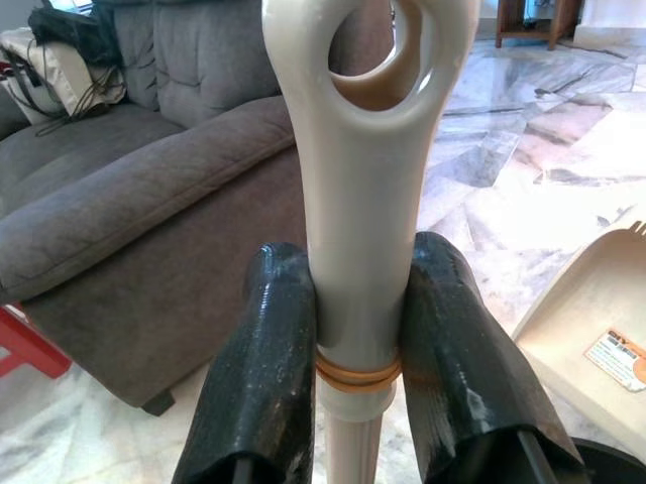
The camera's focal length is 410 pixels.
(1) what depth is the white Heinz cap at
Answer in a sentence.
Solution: I can't spot any white Heinz cap.
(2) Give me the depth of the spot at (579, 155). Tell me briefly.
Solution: Close to 54.4 in.
